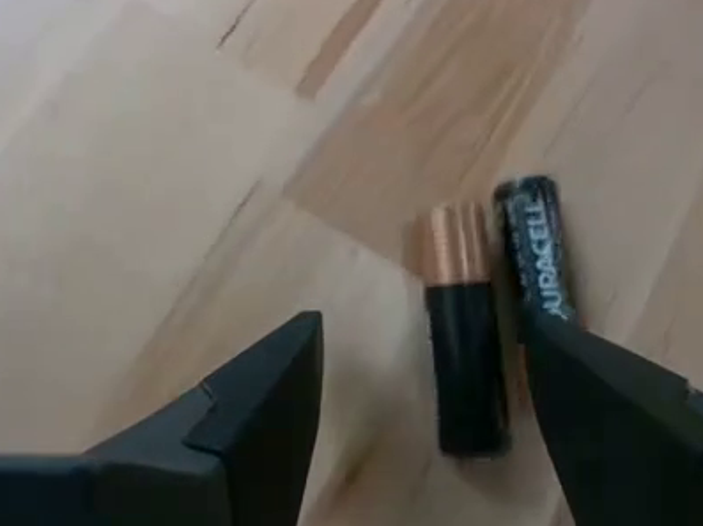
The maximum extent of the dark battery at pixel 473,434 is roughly 4.9 cm.
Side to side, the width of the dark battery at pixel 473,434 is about 1.3 cm.
